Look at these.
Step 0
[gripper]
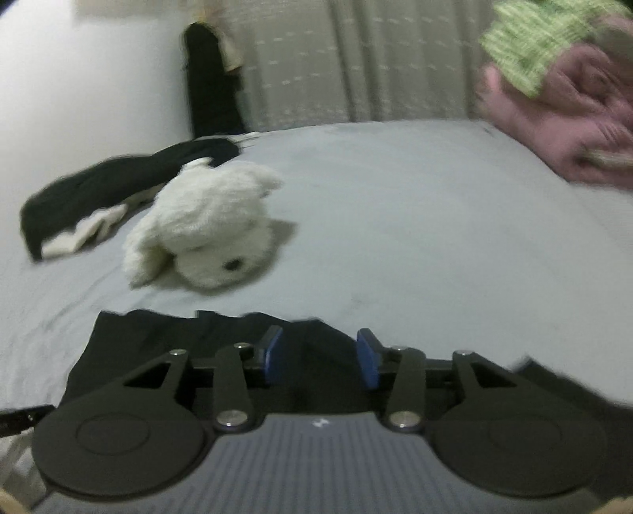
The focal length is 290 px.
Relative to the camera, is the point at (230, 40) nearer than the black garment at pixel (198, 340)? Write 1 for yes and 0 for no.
0
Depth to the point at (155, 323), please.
about 259mm
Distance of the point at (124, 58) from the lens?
about 1267mm
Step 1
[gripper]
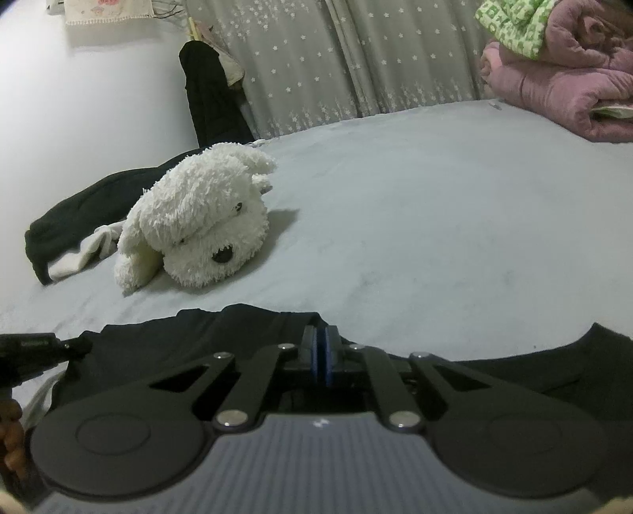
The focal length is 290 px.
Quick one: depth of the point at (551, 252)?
about 159mm
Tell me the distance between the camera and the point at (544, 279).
about 144mm
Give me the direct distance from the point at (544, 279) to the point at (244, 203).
about 256mm
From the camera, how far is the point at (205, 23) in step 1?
about 1700mm
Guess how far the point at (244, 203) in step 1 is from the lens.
about 272mm
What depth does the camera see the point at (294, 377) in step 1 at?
about 94mm
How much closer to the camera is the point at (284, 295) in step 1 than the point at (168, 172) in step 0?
472mm
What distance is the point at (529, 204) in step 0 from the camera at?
about 349mm
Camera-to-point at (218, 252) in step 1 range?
about 259mm
